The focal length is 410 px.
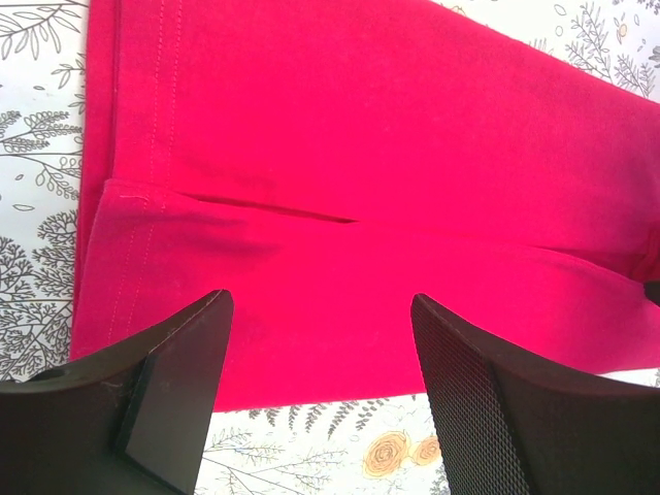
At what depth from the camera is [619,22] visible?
0.264 meters

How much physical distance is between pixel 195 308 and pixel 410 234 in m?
0.150

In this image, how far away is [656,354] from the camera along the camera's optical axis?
38.4 centimetres

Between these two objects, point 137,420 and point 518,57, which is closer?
point 137,420

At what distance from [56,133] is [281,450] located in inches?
8.12

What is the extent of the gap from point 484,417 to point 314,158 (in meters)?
0.143

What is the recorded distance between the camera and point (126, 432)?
7.2 cm

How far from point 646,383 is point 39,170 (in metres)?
0.560

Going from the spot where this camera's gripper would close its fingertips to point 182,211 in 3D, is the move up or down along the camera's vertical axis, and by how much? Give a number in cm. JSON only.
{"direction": "up", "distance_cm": 3.4}

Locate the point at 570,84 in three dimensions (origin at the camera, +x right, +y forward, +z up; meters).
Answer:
(0.157, 0.252, 0.106)

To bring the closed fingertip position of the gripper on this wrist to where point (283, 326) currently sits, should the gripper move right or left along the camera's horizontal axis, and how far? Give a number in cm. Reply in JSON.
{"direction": "left", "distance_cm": 2.0}

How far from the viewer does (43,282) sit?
169 millimetres

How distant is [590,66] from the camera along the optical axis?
264mm

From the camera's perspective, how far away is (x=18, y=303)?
0.549ft

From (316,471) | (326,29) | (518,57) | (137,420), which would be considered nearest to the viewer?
(137,420)

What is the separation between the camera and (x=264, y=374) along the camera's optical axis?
222 millimetres

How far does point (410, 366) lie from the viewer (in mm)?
266

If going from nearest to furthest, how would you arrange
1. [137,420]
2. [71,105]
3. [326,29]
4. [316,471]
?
1. [137,420]
2. [71,105]
3. [326,29]
4. [316,471]

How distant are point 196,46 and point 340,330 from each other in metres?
0.160

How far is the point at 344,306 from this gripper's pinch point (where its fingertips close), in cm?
8.5

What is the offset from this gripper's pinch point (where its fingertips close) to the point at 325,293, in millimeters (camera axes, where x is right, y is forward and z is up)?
(3, 75, -5)

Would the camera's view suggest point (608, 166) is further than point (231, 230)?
Yes

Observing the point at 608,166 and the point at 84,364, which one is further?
the point at 608,166

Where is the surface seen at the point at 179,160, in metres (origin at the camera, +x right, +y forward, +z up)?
(-0.060, 0.170, 0.038)

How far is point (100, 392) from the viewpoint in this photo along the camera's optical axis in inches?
2.50

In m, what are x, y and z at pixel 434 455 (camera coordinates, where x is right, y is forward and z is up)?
(0.087, 0.311, -0.158)

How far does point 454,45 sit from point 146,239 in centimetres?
18.2
